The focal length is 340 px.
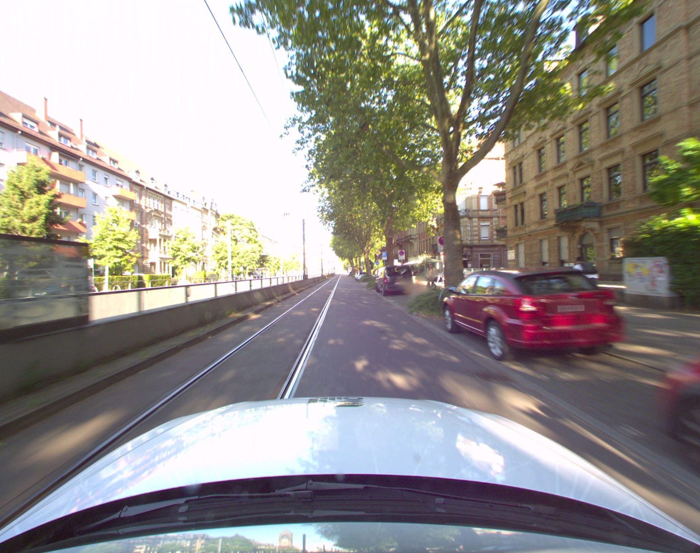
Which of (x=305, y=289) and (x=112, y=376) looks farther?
(x=305, y=289)

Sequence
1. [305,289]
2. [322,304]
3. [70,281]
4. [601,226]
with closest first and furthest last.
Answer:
[70,281] < [322,304] < [601,226] < [305,289]

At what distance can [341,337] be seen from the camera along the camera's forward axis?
8687 millimetres

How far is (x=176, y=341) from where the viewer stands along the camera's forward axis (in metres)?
7.33

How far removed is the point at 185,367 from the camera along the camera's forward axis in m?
6.15

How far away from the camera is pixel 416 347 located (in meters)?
7.49

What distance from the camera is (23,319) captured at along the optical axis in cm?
371

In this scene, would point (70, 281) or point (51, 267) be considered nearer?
point (51, 267)

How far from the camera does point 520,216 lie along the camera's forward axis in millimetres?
31034

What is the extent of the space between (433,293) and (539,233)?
1936 cm

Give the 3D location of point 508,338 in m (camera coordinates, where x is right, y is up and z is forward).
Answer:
(2.54, -0.99, 5.65)

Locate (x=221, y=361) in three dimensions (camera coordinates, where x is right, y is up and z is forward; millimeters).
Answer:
(-2542, -1648, 6533)

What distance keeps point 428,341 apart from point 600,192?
780 inches

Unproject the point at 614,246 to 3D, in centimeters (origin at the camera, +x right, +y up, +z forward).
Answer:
(887, 101, 1189)

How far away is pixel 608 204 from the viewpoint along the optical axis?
2075cm

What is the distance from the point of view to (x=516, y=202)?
103 feet

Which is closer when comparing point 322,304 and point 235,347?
point 235,347

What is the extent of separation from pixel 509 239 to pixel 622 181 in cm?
1363

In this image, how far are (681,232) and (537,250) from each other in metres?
19.3

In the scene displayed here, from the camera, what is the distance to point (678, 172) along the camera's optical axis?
937 centimetres

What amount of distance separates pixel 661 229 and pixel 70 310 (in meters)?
14.5

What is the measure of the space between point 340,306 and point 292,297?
678cm

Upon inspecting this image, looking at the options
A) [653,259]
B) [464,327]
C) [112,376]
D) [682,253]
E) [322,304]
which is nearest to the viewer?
[112,376]
